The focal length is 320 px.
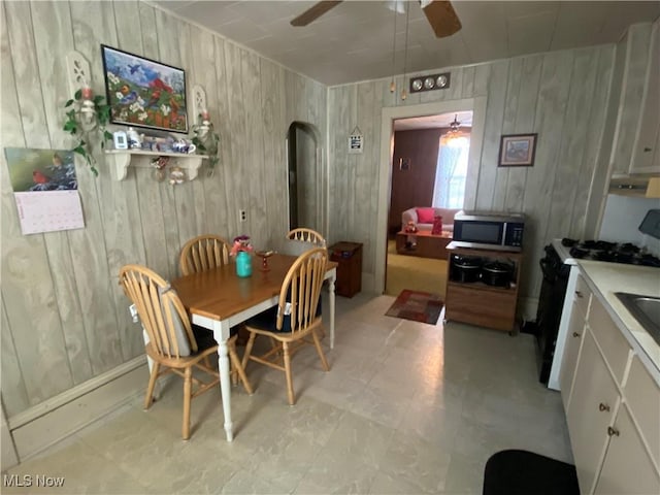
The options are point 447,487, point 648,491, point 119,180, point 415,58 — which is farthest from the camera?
point 415,58

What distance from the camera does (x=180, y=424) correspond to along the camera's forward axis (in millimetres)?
1880

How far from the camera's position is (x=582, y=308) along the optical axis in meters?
1.75

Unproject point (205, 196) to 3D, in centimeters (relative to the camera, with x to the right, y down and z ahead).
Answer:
(-98, -40, 249)

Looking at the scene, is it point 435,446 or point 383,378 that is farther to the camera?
point 383,378

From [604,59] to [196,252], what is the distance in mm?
3648

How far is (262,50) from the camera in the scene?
2.71m

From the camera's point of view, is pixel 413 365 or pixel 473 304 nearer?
pixel 413 365

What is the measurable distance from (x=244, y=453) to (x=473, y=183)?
3000 mm

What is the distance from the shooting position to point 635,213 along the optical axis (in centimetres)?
232

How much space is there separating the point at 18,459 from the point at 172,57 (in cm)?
251

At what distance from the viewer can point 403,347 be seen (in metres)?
2.74

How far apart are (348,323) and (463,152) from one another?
15.9 ft

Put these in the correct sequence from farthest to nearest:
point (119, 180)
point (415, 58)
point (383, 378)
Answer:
point (415, 58)
point (383, 378)
point (119, 180)

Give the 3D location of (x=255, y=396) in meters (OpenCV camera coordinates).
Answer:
(-0.50, 1.00, 2.11)

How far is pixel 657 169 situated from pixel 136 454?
319 cm

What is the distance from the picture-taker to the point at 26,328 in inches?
64.7

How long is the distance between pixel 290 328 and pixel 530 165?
105 inches

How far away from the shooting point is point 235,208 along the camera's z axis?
277 centimetres

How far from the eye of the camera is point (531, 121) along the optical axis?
9.48ft

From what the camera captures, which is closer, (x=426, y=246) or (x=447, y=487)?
(x=447, y=487)

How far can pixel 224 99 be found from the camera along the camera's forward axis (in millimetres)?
2539

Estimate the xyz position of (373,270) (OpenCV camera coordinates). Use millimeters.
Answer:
(554, 293, 3984)
